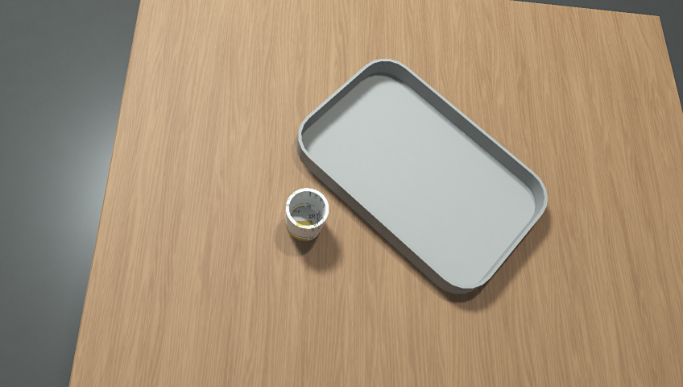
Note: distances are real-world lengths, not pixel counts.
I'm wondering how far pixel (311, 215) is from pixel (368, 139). about 13.3 cm
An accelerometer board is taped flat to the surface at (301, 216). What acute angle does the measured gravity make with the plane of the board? about 90°
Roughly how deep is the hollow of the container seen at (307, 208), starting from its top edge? about 4.8 cm
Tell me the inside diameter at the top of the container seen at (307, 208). about 4.2 cm
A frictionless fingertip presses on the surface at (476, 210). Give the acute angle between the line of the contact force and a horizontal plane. about 90°
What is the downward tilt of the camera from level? about 66°
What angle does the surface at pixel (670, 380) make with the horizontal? about 0°
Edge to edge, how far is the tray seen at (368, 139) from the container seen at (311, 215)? about 3.3 cm
